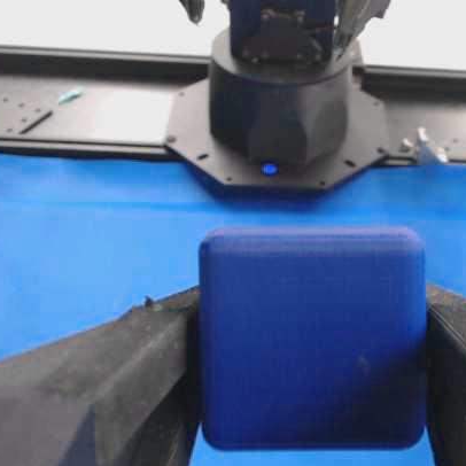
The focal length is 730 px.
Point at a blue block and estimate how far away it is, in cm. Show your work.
Pixel: (311, 329)
Edge pixels: (201, 338), (424, 337)
Size in pixels = √((424 − 201)² + (338 − 337)²) = 223 px
Actual size ≈ 4.2 cm
Distance = focal length × actual size / size in pixels = 730 × 4.2 / 223 = 13.7 cm
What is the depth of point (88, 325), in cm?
51.1
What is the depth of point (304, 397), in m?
0.138
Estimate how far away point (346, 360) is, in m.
0.137
